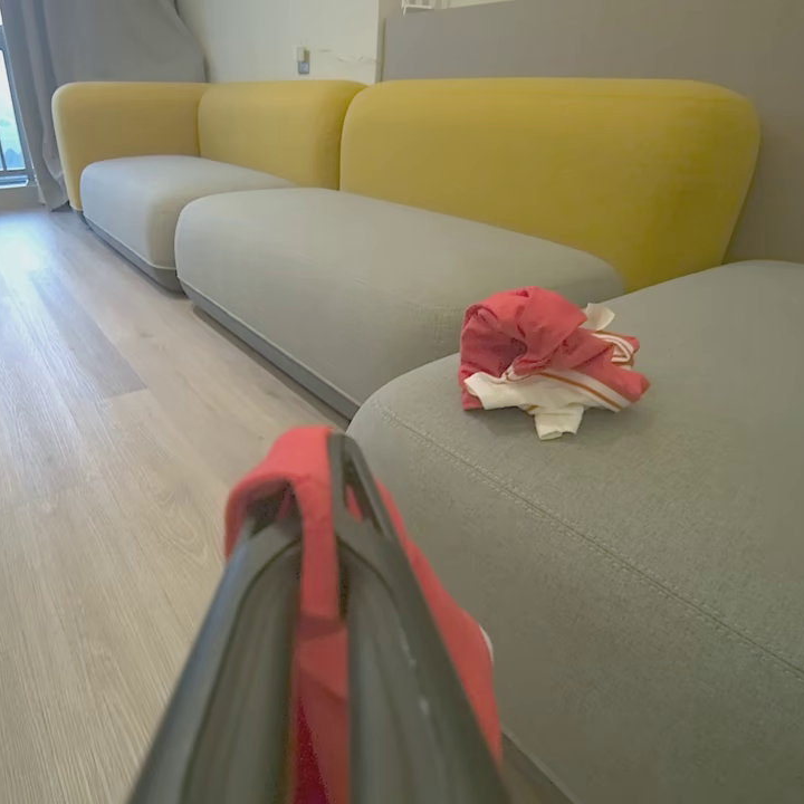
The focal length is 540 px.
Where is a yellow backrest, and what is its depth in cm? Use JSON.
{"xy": [596, 163], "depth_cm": 113.4}
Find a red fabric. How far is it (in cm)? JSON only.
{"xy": [522, 333], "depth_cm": 46.9}
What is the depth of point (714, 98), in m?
1.013
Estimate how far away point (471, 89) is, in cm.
141.0
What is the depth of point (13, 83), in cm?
294.3
